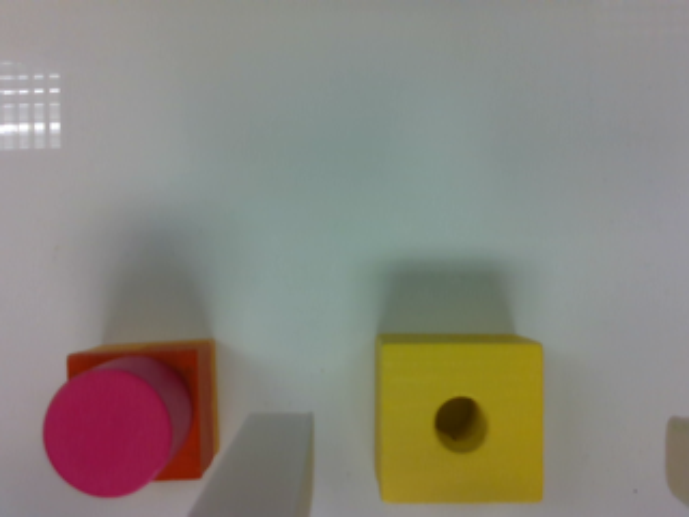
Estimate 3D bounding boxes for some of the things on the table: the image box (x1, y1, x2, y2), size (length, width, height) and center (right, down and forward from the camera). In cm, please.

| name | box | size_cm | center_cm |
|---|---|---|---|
| yellow block with hole | [377, 334, 543, 502] | [5.0, 4.9, 3.0] | [3.5, 5.0, 21.9] |

